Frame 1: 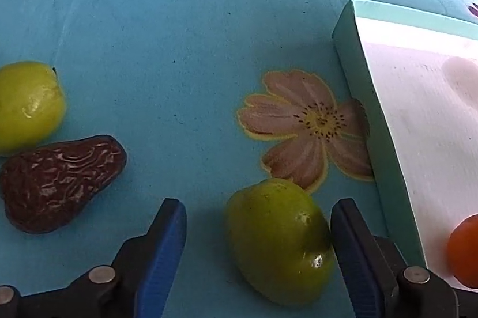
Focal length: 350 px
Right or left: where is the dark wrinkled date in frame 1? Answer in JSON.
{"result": "left"}

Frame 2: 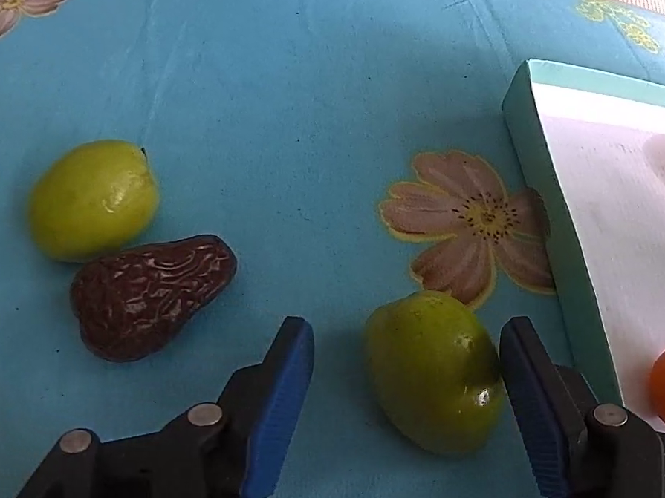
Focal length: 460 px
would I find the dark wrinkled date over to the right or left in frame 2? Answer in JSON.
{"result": "left"}

